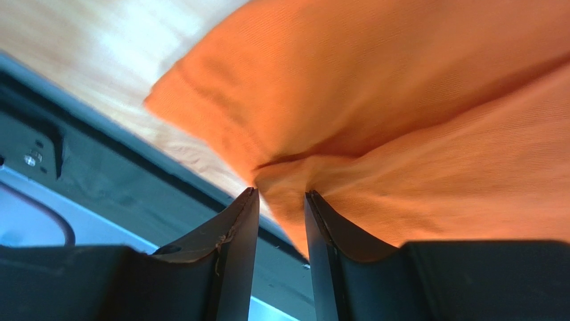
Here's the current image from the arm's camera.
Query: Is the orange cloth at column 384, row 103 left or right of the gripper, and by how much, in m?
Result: 0.041 m to the right
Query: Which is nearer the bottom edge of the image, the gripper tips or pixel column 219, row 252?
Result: pixel column 219, row 252
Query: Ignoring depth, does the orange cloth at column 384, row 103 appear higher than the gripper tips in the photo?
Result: yes
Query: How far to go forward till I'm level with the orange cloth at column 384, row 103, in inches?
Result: ~0.3 in
